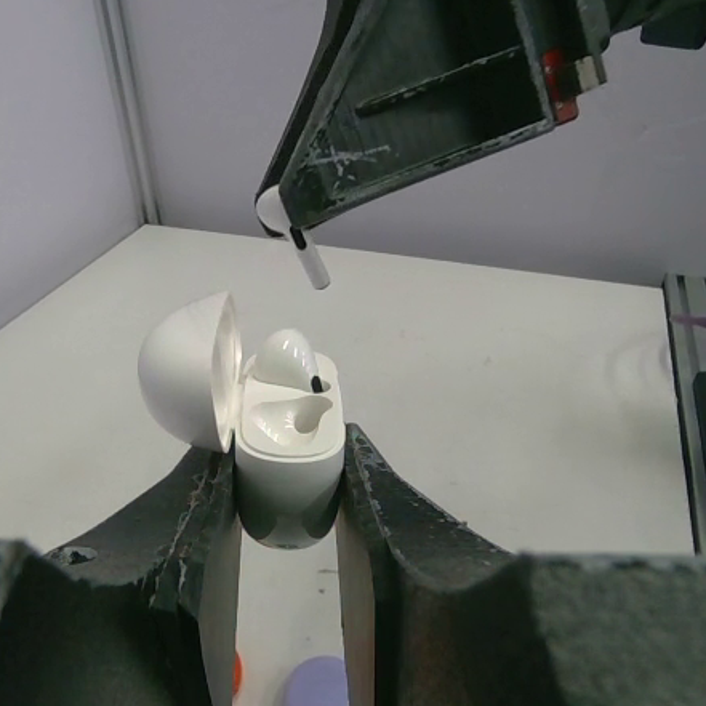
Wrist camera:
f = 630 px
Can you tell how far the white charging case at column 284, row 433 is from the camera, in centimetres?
11.7 centimetres.
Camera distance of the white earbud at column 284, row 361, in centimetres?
12.9 centimetres.
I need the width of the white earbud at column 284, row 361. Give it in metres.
0.012 metres.
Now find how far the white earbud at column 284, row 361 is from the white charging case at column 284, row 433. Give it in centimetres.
1.8 centimetres.
